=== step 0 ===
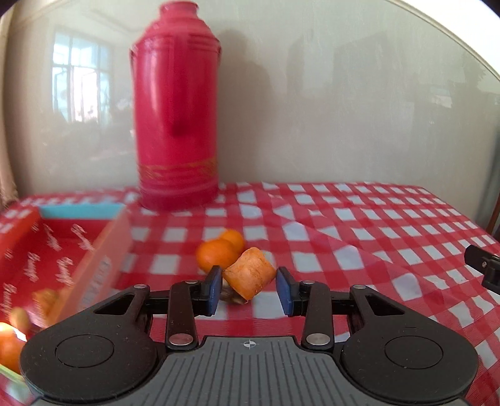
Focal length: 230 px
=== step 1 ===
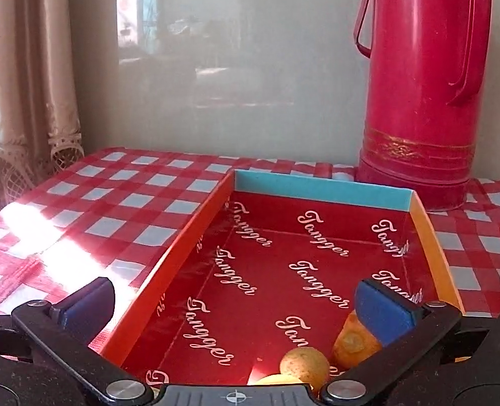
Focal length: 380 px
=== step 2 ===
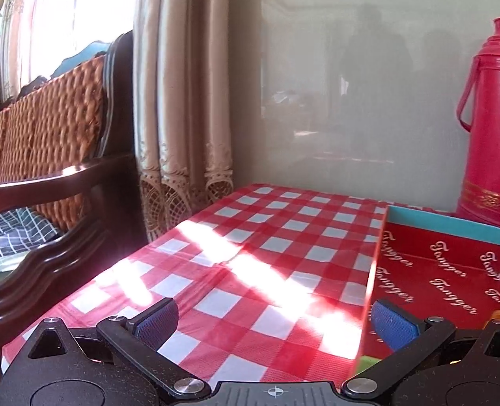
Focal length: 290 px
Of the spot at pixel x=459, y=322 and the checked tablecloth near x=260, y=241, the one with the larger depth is the checked tablecloth near x=260, y=241.
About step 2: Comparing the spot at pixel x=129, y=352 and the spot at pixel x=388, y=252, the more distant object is the spot at pixel x=388, y=252.
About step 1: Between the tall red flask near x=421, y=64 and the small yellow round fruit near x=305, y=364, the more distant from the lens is the tall red flask.
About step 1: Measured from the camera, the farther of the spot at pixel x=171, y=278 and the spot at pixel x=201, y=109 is the spot at pixel x=201, y=109.
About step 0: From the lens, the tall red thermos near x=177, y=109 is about 10.9 in away.
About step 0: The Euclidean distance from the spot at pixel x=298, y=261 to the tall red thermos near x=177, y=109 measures 9.8 in.
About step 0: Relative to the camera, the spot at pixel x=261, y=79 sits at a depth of 16.9 in.
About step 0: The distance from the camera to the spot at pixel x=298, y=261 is 10.6 in.
